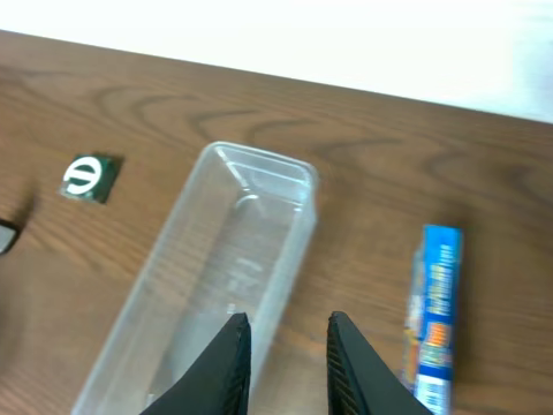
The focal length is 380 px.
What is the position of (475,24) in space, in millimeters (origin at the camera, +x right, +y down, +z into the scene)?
(187, -172, 342)

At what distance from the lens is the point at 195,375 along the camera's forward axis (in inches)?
2.49

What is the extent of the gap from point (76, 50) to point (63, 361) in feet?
1.726

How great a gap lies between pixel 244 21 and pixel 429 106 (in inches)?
10.14

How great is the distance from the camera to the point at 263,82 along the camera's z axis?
55.2cm

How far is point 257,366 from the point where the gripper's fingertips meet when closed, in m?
0.326

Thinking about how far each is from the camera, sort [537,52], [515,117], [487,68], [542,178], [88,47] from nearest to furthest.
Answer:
1. [537,52]
2. [487,68]
3. [542,178]
4. [515,117]
5. [88,47]

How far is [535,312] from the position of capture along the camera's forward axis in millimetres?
365

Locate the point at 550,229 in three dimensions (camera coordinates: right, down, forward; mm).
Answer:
(295, 24, 389)

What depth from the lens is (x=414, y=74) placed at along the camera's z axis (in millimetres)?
435

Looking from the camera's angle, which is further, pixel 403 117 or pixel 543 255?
pixel 403 117

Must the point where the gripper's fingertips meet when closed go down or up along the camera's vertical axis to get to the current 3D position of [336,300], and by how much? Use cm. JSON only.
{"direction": "down", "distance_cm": 6.9}

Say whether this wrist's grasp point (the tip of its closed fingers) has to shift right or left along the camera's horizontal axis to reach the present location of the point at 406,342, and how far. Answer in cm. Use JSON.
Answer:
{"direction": "right", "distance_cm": 13.2}

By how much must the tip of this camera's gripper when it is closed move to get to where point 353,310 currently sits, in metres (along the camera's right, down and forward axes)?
(0.081, 0.078, 0.312)

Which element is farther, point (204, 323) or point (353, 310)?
point (204, 323)

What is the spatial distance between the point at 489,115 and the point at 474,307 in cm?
23.6

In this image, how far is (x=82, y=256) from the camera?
511mm

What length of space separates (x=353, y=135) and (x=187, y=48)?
29.0cm

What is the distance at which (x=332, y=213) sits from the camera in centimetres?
45.3

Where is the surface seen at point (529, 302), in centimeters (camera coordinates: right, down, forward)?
(25.8, 9.7, 36.9)

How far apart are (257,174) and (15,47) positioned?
616mm

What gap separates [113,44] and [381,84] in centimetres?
46.2

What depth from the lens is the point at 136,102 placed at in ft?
1.951

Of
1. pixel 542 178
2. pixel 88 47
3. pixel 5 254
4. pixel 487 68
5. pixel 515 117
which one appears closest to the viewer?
pixel 487 68

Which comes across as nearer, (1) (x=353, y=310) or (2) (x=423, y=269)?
(2) (x=423, y=269)

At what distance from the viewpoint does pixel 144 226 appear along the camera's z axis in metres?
0.507

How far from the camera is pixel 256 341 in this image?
15.43 inches
